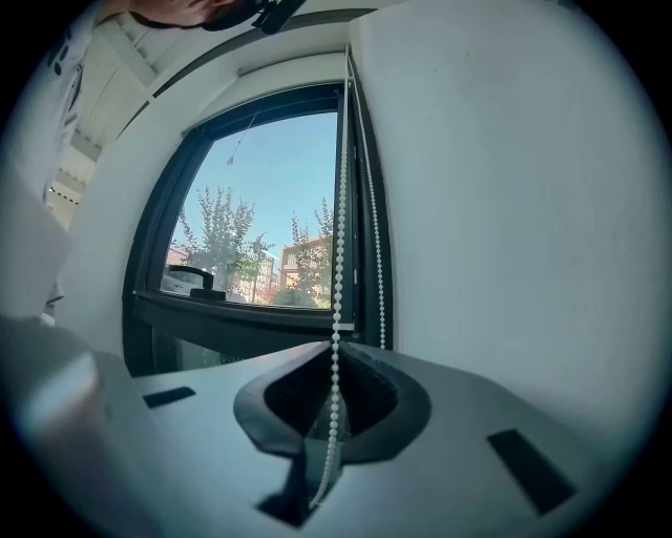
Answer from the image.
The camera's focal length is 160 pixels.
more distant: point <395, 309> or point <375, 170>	Point <375, 170>
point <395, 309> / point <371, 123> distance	38.1 centimeters
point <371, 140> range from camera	26.1 centimeters
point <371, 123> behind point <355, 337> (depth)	4.3 centimeters
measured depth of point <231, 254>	35.3 centimeters
